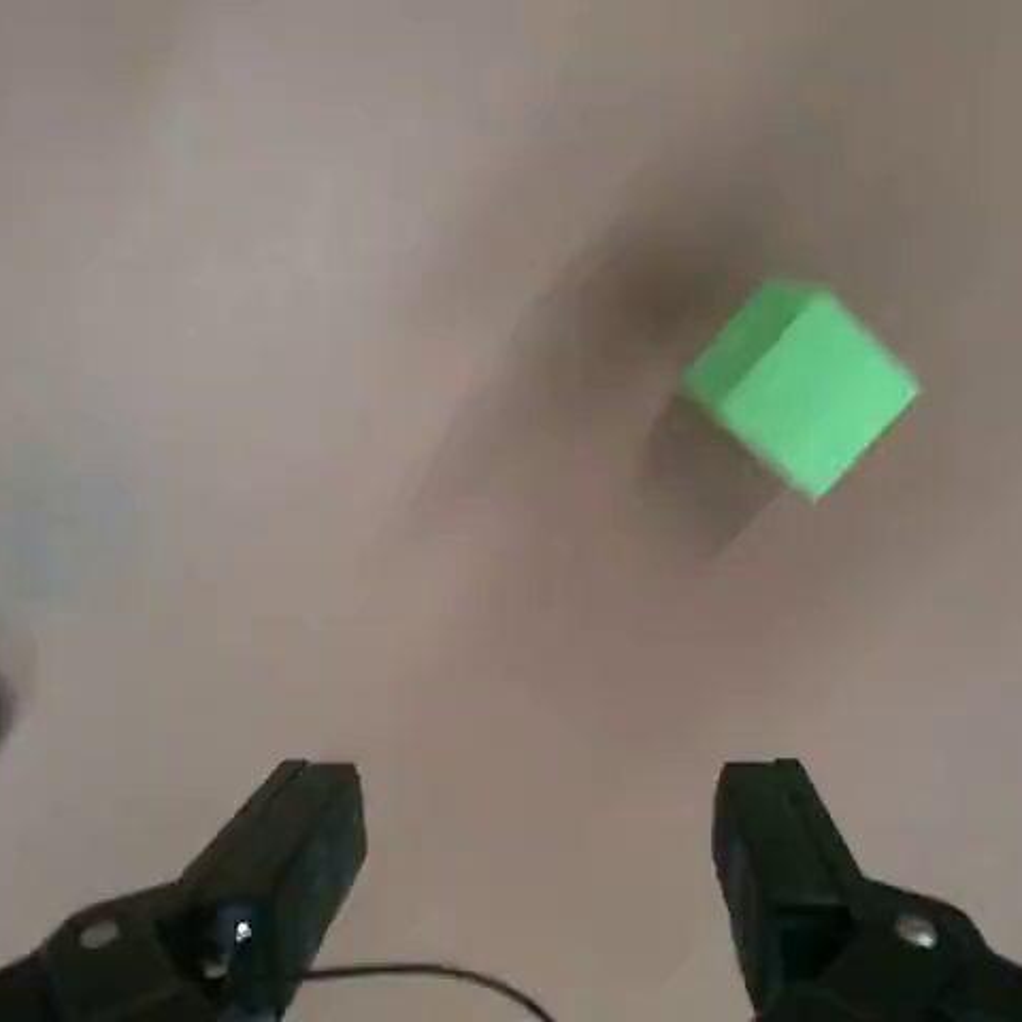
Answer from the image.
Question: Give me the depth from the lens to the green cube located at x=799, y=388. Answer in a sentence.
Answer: The z-distance from the camera to the green cube located at x=799, y=388 is 31.8 centimeters.

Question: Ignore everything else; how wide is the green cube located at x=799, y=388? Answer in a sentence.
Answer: The span of the green cube located at x=799, y=388 from edge to edge is 7.8 centimeters.

